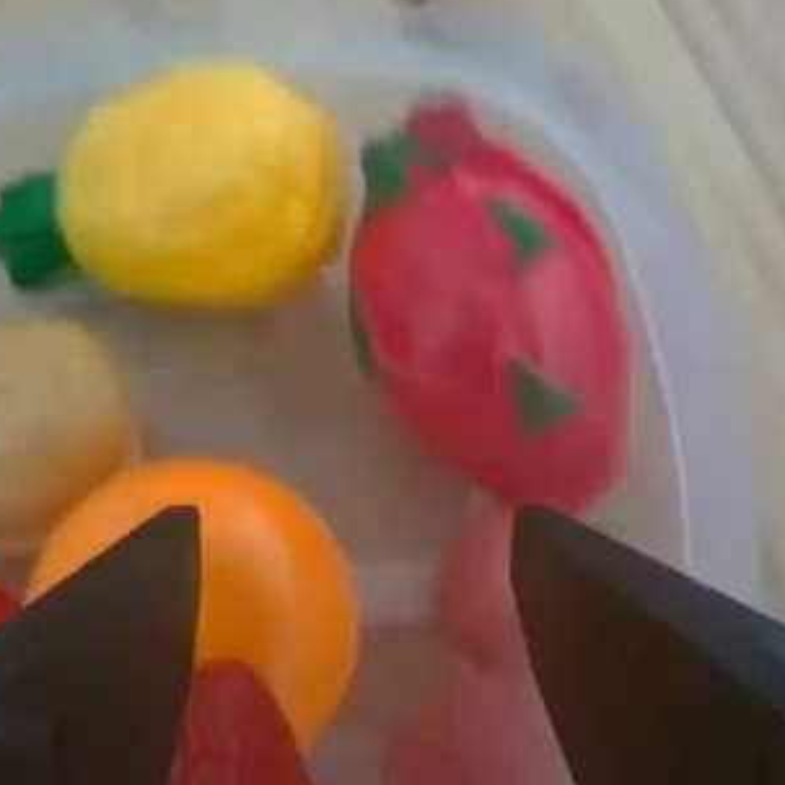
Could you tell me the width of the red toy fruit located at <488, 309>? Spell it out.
five centimetres
